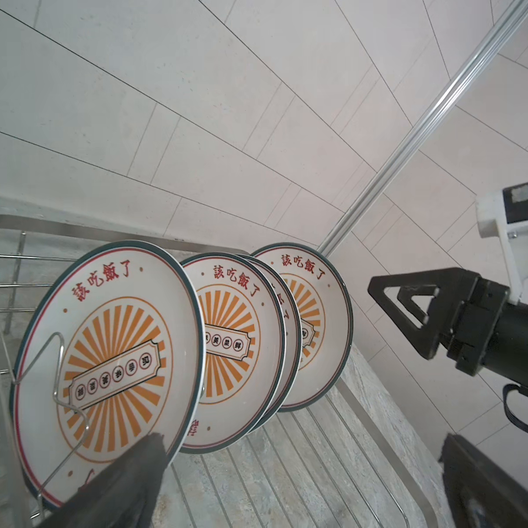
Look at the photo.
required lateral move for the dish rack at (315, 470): right
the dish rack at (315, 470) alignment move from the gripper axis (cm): 2.1 to the right, 30.5 down
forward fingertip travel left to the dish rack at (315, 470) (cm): 18.9
